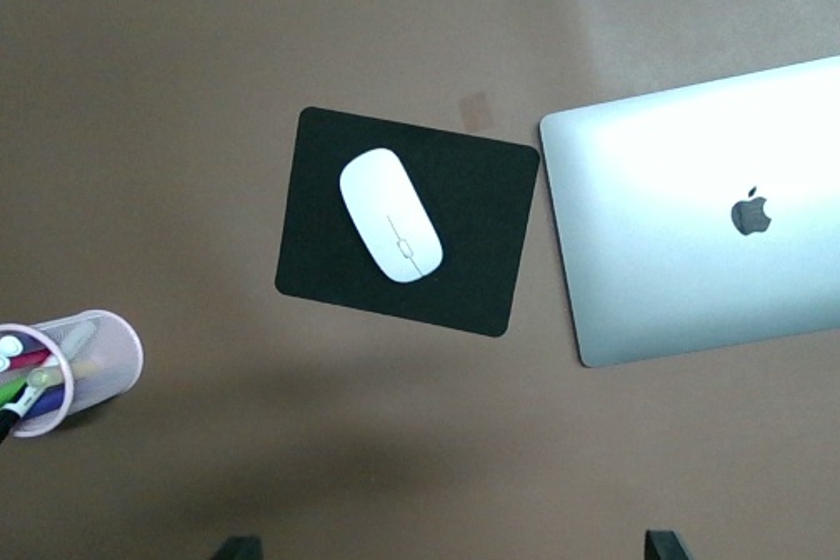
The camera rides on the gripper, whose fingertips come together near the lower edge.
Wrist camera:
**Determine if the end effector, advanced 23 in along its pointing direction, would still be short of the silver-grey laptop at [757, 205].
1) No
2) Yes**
1

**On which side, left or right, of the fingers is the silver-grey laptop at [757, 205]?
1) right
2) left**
1

